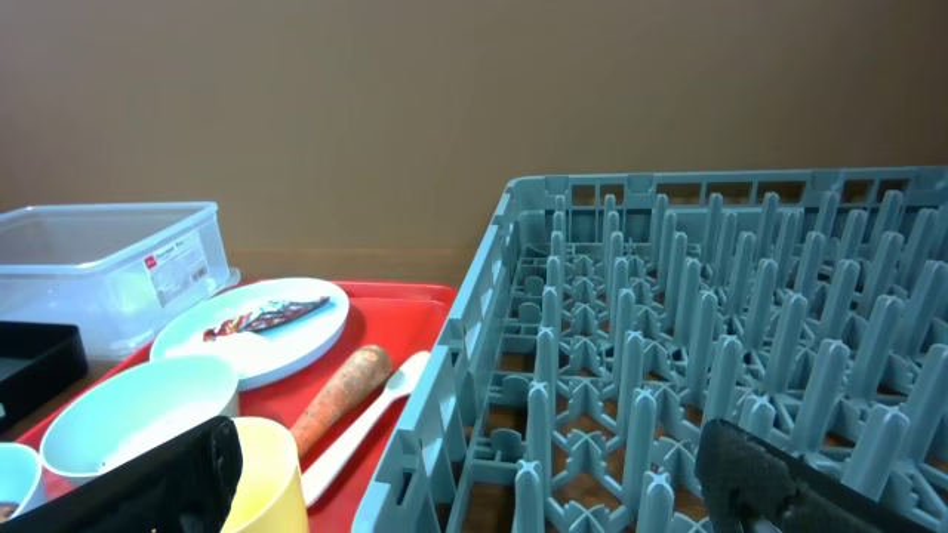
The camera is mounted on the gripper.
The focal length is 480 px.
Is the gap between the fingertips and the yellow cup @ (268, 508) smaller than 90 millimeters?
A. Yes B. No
B.
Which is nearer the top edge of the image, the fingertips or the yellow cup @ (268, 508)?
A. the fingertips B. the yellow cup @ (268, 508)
A.
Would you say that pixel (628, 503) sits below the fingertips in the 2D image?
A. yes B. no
A.
